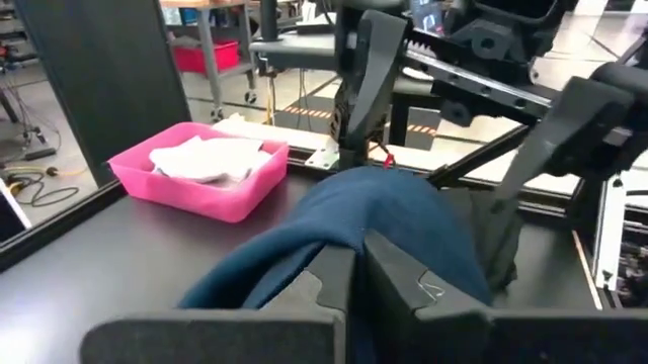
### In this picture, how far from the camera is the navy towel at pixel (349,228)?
The depth is 9.8 centimeters.

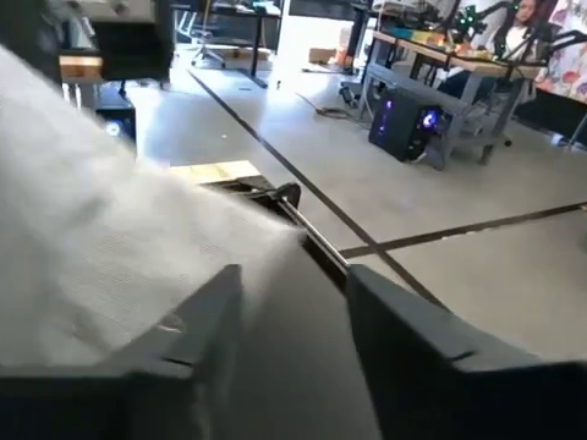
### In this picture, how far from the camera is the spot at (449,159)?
The depth is 358.0 centimeters.

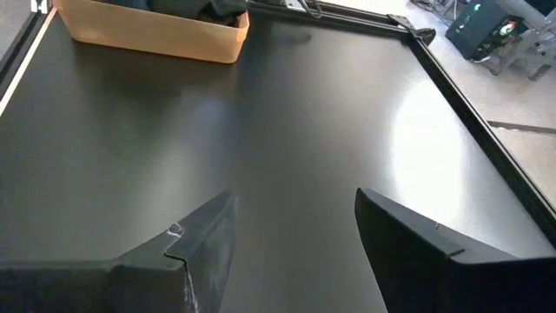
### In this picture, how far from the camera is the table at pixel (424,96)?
The depth is 56.3 centimeters.

